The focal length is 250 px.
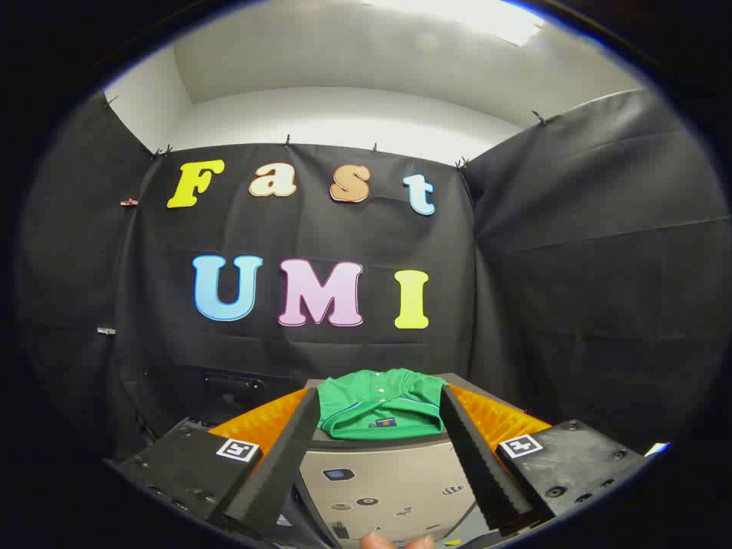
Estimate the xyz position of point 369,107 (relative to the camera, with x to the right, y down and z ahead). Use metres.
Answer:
(0.001, -1.414, 1.437)

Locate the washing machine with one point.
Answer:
[382,476]

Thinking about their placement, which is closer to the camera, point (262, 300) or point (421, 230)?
point (262, 300)

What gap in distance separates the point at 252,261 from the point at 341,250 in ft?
1.328

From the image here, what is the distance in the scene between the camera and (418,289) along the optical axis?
1.133m

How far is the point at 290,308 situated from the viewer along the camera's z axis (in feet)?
3.274

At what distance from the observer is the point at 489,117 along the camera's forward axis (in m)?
1.776

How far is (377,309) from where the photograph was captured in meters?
1.087

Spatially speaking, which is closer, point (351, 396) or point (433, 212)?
point (351, 396)

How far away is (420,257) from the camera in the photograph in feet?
3.871

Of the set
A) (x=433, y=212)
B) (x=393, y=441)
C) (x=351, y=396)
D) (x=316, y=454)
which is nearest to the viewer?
(x=316, y=454)

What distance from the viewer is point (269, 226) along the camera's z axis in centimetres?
105.8

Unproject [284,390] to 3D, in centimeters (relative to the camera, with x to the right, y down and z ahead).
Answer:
(-21.6, 33.8, 55.3)

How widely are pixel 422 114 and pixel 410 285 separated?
1.557m

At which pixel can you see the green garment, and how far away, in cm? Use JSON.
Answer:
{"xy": [380, 408], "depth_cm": 34.6}

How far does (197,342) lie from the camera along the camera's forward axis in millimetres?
862

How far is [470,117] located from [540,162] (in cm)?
152.0

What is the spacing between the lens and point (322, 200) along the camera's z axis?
114.9 cm

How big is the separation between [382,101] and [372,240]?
1.408 m
